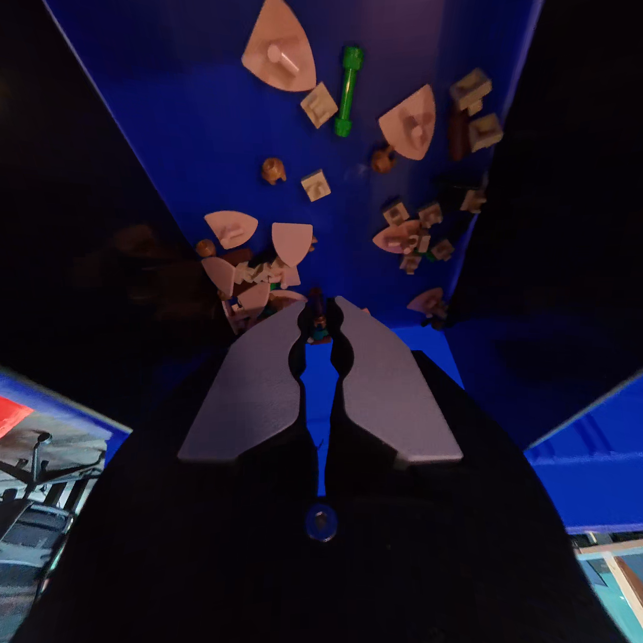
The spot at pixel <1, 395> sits 11.0 cm from the camera.
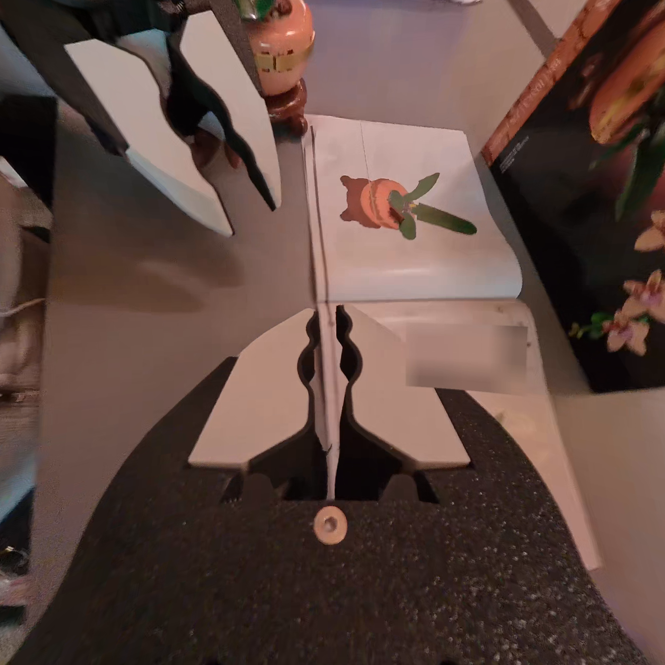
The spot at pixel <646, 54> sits 16.9 cm from the camera.
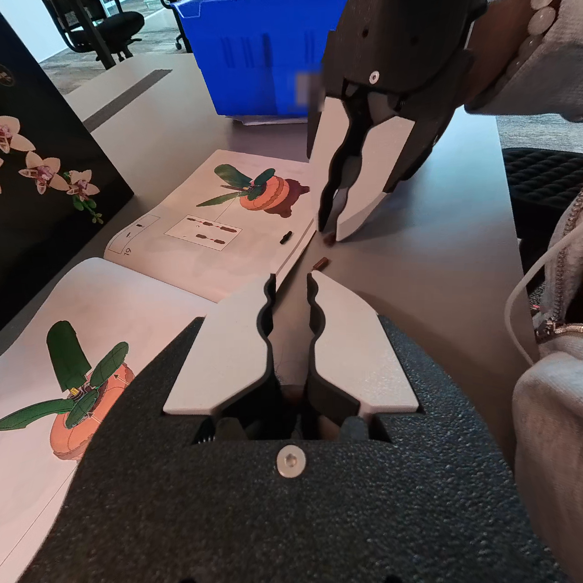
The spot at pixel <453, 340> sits 15.7 cm from the camera.
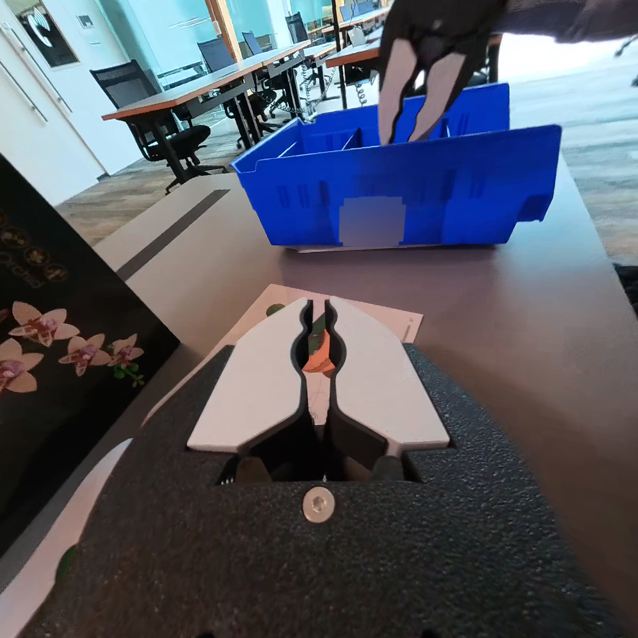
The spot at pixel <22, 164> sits 321.3 cm from the camera.
